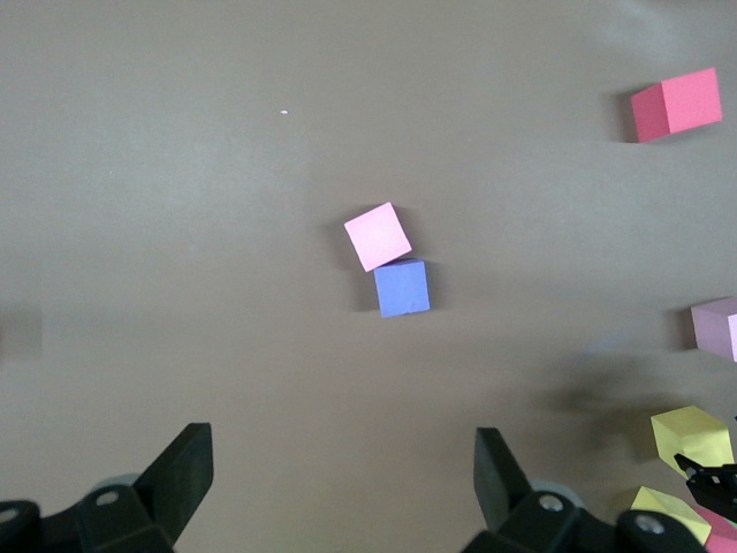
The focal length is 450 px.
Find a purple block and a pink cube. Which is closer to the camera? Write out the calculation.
Purple block: pixel (715, 319), depth ≈ 55.4 cm
Pink cube: pixel (684, 103), depth ≈ 50.3 cm
Comparison: 50.3 < 55.4
Closer to the camera: pink cube
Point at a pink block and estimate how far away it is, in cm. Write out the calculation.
Pixel: (380, 241)
Edges: (367, 213), (389, 261)
Span in the image = √((389 - 367)² + (261 - 213)²) = 53 px
True span ≈ 6.1 cm
Distance = focal length · true span / span in the image = 450 · 6.1 / 53 = 51.8 cm
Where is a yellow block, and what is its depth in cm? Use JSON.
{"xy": [648, 500], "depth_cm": 60.6}
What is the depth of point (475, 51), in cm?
55.0
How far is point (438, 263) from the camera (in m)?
0.584
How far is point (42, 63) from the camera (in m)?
0.549
